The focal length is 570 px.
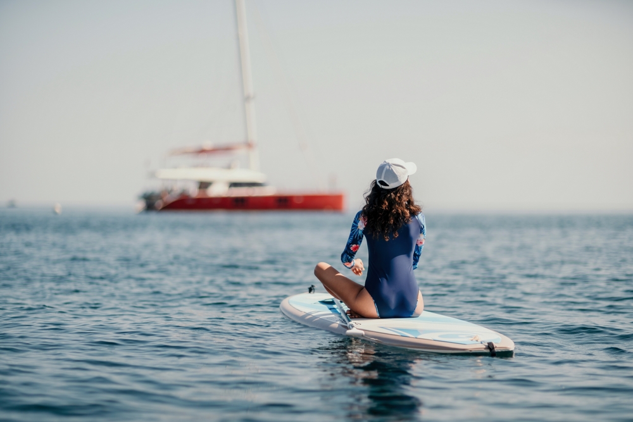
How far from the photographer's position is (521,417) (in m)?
4.05

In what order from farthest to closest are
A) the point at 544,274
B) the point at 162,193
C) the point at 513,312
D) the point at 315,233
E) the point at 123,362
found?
the point at 162,193 → the point at 315,233 → the point at 544,274 → the point at 513,312 → the point at 123,362

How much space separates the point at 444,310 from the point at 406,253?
11.7 feet

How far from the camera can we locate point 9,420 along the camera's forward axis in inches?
153

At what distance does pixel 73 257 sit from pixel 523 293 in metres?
13.2

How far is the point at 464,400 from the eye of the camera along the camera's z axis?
4367mm

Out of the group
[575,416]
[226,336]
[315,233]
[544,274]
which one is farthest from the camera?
[315,233]

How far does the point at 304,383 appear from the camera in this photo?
475cm

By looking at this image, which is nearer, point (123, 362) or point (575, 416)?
point (575, 416)

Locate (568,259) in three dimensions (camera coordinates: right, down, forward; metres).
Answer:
(7.76, 1.48, 17.45)

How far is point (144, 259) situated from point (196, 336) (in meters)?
11.2

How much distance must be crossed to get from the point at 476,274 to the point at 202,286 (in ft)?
21.7

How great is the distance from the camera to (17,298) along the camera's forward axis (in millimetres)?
9273

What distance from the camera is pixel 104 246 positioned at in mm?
22094

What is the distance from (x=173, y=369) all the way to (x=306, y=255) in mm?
14145

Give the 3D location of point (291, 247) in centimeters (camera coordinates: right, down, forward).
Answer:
(-99, 145, 2241)

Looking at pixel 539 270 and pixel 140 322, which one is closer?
pixel 140 322

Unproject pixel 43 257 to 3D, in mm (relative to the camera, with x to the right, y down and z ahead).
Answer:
(-8191, 1405, 17016)

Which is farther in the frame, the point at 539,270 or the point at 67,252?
the point at 67,252

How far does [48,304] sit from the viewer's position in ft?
29.0

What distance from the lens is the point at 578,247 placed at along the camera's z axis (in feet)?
72.9

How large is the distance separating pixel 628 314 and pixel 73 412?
25.3ft

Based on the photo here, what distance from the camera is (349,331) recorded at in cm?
577
